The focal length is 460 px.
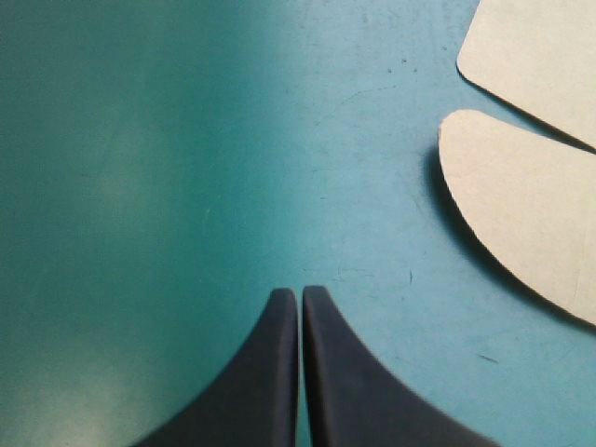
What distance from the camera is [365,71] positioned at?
30.2 cm

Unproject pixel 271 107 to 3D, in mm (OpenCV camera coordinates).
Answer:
(-14, -59, 290)

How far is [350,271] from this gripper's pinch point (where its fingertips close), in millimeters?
124

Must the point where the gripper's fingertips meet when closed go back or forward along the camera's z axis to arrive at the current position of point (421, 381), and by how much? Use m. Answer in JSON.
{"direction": "forward", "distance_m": 0.097}

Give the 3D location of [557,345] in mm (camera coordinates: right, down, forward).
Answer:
(126, 70, 223)

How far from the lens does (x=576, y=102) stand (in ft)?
0.944

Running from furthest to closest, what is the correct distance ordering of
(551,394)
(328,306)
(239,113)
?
(239,113) → (551,394) → (328,306)

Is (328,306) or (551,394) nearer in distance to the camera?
(328,306)

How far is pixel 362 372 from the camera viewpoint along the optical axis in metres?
0.078

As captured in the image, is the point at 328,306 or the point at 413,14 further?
the point at 413,14

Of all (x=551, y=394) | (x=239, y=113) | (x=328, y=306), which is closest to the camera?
(x=328, y=306)

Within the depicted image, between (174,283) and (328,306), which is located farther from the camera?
(174,283)

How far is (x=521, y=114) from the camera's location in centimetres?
28.5

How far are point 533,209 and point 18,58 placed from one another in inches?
13.17

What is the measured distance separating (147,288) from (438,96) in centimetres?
20.7

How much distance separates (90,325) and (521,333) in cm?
21.2

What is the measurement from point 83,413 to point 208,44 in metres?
0.230

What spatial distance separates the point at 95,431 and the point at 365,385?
18.5cm

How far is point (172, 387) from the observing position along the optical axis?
21.7 centimetres

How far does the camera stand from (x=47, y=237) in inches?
9.92

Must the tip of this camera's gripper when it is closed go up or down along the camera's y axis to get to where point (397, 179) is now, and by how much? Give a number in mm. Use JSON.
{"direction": "up", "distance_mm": 44}

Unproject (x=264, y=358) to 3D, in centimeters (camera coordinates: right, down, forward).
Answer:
(-0.5, 2.8, 8.3)

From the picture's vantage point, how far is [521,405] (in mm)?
212

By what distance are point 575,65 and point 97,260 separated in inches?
12.39

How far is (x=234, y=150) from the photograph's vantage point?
27.6 centimetres

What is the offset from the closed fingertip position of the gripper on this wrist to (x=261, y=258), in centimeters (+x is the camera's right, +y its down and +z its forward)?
(-1.9, -0.1, 12.5)

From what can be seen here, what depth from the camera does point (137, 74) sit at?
302 millimetres
